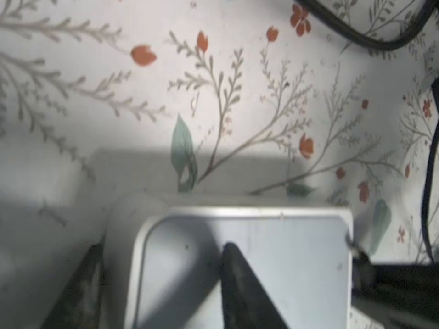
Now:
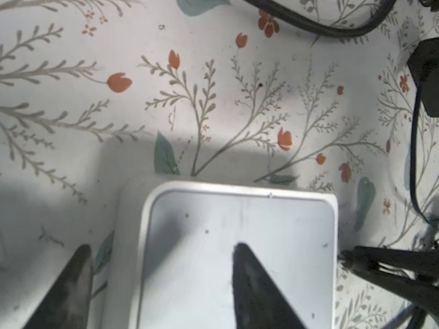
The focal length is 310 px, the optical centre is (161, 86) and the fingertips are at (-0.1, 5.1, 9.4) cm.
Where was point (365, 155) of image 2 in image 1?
[384, 176]
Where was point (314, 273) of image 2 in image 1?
[326, 298]
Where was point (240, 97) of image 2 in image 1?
[266, 94]
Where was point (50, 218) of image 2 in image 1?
[54, 192]
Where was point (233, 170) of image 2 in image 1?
[252, 170]
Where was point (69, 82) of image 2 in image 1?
[90, 45]
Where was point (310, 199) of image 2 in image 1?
[325, 217]
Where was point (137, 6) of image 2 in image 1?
out of view
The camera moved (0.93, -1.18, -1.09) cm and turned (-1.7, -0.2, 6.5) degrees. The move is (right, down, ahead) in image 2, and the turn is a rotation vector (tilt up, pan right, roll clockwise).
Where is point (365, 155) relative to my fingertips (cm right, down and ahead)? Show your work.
Same point in image 1: (384, 176)
Lens distortion: small
Corrected for the turn = (384, 176) rotated by (1.7, 0.2, -6.5) degrees = (392, 141)
Disparity in x = 392 - 365 = 27 px
Pixels from centre = 392 - 161 = 231 px
Depth = (focal length * move right - pixels from centre * move ahead) / disparity = (310 * 0.93 - 231 * (-1.09)) / 27 = (288.3 - (-251.79)) / 27 = 540.09 / 27 = 20.0 cm
Right of the camera ~ 13.2 cm
Down from the camera ~ 4.2 cm
From the fingertips = (right, down, depth) - fingertips = (13.2, 4.2, 20.0) - (-0.1, 5.1, 9.4) = (13.3, -0.9, 10.6) cm
If I closed now, would that point be between the fingertips? no
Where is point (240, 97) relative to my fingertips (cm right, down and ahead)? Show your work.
Same point in image 1: (266, 94)
Lens distortion: small
Corrected for the turn = (266, 94) rotated by (1.7, 0.2, -6.5) degrees = (267, 73)
Disparity in x = 267 - 240 = 27 px
Pixels from centre = 267 - 161 = 106 px
Depth = (focal length * move right - pixels from centre * move ahead) / disparity = (310 * 0.93 - 106 * (-1.09)) / 27 = (288.3 - (-115.54)) / 27 = 403.84 / 27 = 15.0 cm
Right of the camera = (x - centre x) * depth / focal length = (240 - 161) * 15.0 / 310 = 3.8 cm
Down from the camera = (y - centre y) * depth / focal length = (97 - 86) * 15.0 / 310 = 0.5 cm
From the fingertips = (right, down, depth) - fingertips = (3.8, 0.5, 15.0) - (-0.1, 5.1, 9.4) = (3.9, -4.6, 5.6) cm
If I closed now, would that point be between the fingertips? no
